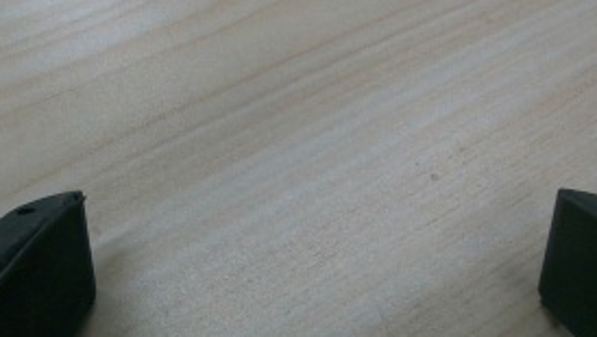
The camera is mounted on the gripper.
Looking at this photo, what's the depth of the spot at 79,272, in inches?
3 inches
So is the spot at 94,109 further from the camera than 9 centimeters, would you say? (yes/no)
yes
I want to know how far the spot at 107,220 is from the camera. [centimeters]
13 centimeters
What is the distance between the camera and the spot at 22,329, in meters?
0.07 meters
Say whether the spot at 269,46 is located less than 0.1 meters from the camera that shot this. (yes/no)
no
